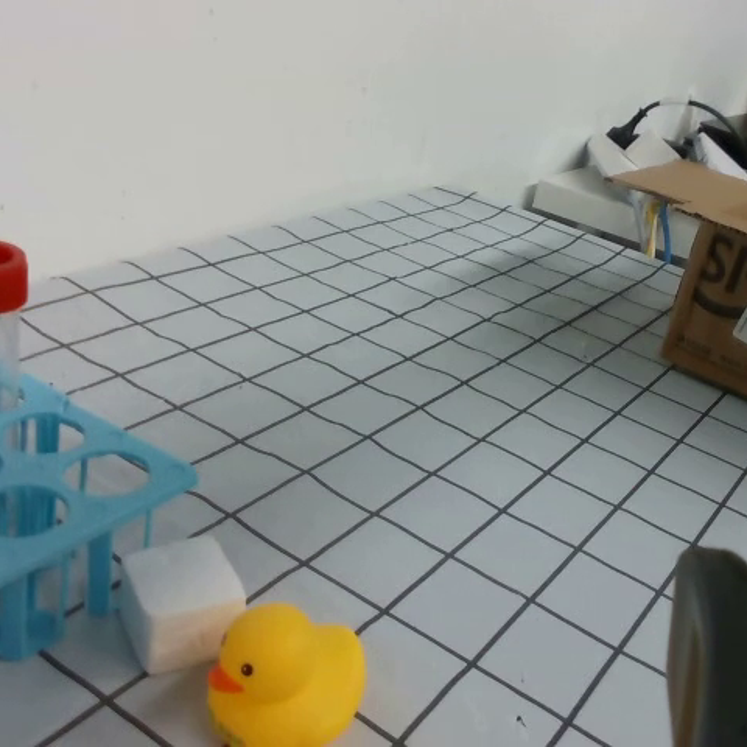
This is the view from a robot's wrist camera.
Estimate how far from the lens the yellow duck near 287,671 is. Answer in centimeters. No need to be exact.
28

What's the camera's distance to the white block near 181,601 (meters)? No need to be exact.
0.30

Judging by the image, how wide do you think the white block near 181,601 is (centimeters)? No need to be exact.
4

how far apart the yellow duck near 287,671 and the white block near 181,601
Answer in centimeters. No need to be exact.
5

